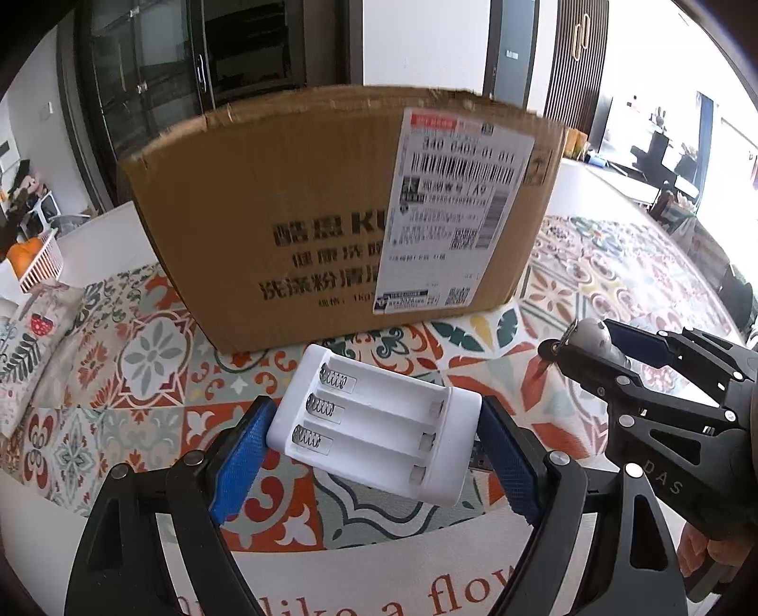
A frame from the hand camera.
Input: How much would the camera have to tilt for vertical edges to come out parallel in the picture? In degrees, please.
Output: Approximately 49 degrees
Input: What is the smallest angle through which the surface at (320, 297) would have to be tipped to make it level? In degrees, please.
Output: Approximately 90 degrees
